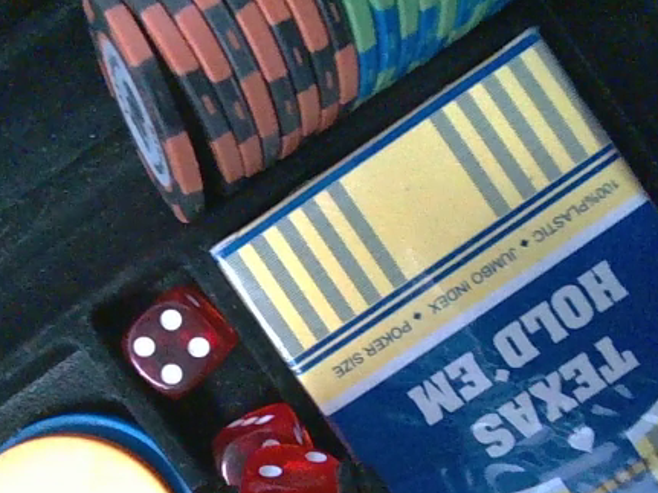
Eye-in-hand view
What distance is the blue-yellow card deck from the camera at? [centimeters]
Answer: 9.8
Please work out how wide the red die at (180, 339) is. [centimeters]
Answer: 1.8
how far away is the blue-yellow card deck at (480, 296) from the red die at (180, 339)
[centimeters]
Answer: 5.2
